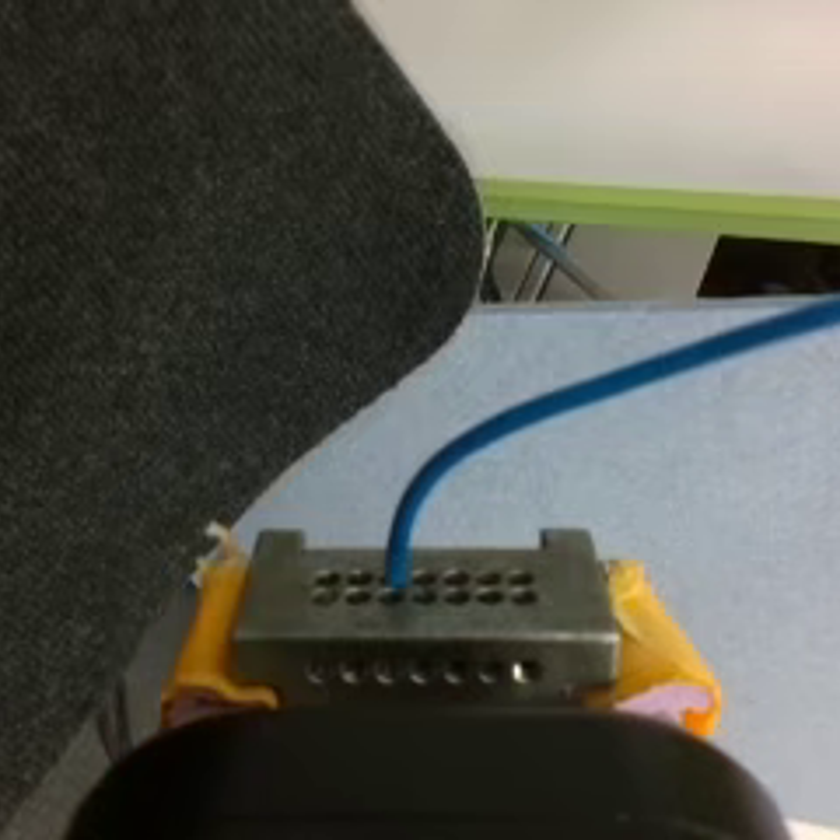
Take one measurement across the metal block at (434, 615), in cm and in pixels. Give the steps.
Actual size ≈ 4.0 cm
Opposite edges: (239, 615), (610, 615)
Size in the image = 610 - 239 = 371 px
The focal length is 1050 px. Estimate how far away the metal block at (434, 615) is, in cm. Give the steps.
Distance from the camera = focal length * actual size / size in the image = 1050 * 4.0 / 371 = 11.3 cm
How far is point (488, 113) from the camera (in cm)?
42.9
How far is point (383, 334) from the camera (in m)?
0.460
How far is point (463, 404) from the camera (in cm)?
49.7
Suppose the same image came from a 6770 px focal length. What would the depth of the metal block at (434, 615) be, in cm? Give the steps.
Distance from the camera = focal length * actual size / size in the image = 6770 * 4.0 / 371 = 73.0 cm
